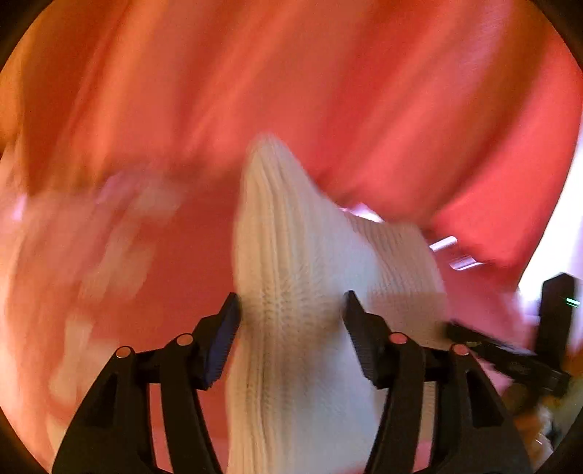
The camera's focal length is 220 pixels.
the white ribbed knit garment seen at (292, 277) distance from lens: 4.9 inches.
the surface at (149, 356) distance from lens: 2.7 inches.
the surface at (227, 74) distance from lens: 10.3 inches.
